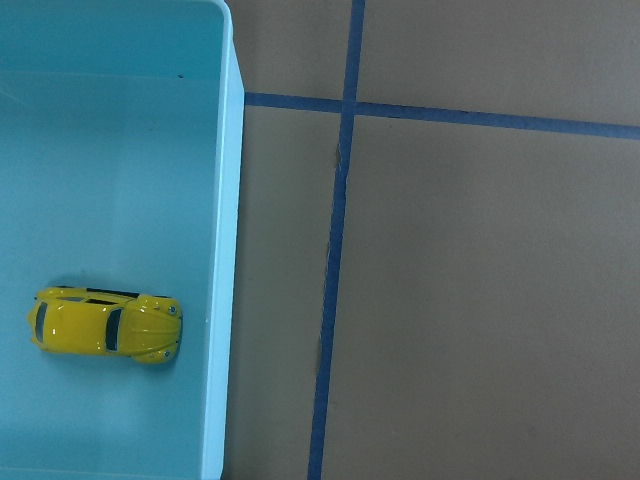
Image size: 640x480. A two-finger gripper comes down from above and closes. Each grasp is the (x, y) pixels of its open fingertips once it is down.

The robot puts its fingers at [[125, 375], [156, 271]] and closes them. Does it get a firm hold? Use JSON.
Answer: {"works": true}

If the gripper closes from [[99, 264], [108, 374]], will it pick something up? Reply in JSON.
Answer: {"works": true}

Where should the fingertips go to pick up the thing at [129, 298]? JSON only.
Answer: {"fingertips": [[101, 361], [115, 277]]}

